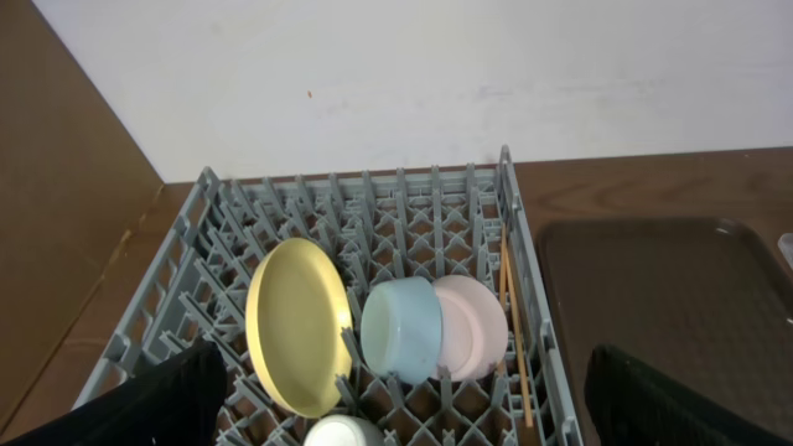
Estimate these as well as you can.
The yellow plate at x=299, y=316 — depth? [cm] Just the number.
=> 44.3
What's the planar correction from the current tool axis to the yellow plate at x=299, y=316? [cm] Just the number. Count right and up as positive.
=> (-11.1, -21.5)
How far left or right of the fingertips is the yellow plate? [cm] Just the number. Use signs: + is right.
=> -11.1
